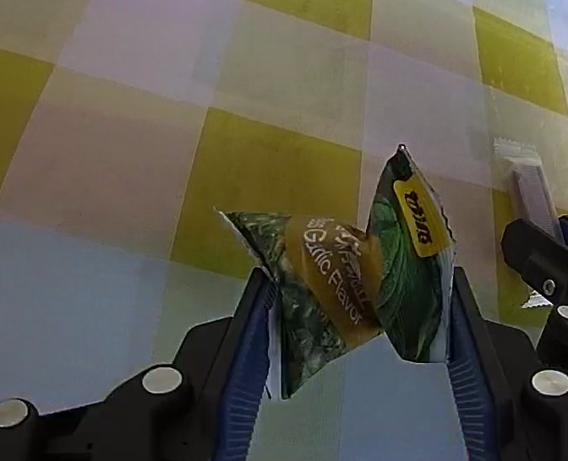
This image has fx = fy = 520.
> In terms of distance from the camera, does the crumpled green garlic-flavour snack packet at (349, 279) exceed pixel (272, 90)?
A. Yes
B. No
B. No
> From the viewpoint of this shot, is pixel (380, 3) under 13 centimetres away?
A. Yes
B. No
B. No
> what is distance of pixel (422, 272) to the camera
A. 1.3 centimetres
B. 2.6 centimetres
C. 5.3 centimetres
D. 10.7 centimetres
D. 10.7 centimetres
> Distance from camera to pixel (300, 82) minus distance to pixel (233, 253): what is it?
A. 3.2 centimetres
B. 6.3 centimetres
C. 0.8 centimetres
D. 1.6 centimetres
A. 3.2 centimetres
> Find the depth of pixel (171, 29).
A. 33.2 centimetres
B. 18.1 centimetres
B. 18.1 centimetres
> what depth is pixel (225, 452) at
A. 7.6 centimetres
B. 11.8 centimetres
A. 7.6 centimetres
